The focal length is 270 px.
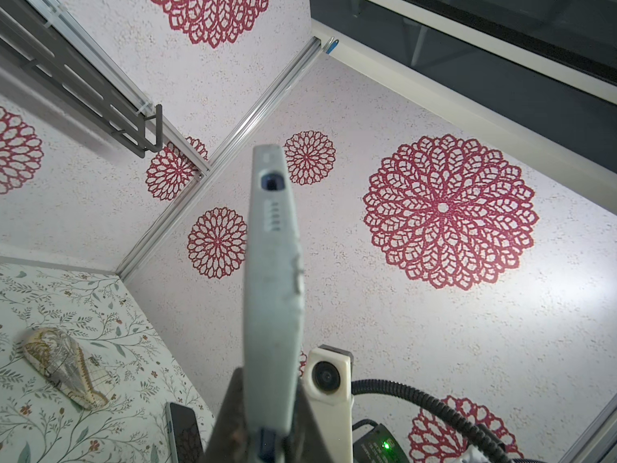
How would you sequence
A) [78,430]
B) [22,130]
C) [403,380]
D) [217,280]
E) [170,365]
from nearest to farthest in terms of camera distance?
[78,430], [22,130], [170,365], [403,380], [217,280]

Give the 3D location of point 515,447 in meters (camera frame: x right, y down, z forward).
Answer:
(0.417, 0.414, 0.640)

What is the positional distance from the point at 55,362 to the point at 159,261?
0.45 meters

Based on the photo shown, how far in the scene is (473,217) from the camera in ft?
2.42

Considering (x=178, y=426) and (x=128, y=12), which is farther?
(x=178, y=426)

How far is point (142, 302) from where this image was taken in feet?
2.56

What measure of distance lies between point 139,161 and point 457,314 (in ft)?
2.74

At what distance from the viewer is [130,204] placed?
0.68 metres

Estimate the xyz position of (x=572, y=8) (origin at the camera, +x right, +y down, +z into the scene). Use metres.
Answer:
(1.401, -1.123, 1.682)

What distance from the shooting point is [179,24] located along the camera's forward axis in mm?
508

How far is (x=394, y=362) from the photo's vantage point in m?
0.69

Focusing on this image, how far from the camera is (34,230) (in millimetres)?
513

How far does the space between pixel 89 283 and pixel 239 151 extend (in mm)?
532

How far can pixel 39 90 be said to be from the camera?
0.39 m

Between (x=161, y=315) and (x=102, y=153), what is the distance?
45.9cm

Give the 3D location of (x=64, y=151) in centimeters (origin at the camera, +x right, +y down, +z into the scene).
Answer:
(-48.4, -14.9, 47.5)

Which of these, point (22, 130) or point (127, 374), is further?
point (127, 374)

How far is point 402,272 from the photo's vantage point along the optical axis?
0.73 m

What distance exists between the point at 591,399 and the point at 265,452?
2.805 feet

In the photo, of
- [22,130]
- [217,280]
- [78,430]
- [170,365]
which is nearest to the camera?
[78,430]

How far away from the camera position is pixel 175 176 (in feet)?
2.43

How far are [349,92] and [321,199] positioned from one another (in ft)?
1.06

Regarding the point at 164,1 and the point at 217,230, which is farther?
the point at 217,230
